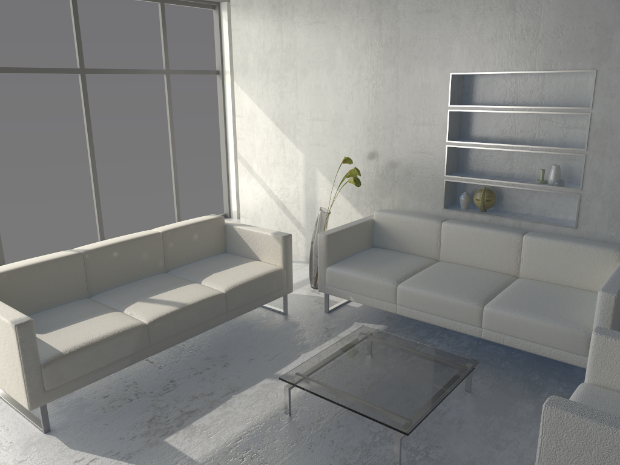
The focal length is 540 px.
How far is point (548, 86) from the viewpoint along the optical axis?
11.8ft

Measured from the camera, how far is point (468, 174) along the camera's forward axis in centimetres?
402

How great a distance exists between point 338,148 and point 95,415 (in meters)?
2.78

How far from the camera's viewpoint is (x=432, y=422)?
104 inches

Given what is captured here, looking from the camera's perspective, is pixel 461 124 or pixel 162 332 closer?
pixel 162 332

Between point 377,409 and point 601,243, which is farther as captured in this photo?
point 601,243

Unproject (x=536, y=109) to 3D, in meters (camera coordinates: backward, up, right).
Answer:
(-3.47, 0.79, 1.47)

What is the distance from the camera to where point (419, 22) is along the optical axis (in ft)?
12.6

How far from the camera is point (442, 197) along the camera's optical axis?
402 centimetres

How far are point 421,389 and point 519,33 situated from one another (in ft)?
7.69

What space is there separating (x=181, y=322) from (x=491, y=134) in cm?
253

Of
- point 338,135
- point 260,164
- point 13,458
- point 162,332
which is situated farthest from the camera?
point 260,164

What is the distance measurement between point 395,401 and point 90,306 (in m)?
1.82

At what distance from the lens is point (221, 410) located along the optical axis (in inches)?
108

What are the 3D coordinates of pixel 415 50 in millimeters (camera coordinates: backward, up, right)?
(-3906, 1324, 769)

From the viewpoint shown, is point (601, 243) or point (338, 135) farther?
point (338, 135)

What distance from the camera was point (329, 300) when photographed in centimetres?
389

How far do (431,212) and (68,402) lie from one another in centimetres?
275

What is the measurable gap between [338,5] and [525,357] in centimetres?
294

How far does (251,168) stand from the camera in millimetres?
5233

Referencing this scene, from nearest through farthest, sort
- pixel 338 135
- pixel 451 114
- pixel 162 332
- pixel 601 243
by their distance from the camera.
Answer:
pixel 162 332
pixel 601 243
pixel 451 114
pixel 338 135

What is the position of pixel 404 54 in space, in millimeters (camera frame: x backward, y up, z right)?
(-3967, 1317, 700)

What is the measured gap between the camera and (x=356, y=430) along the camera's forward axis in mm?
2585
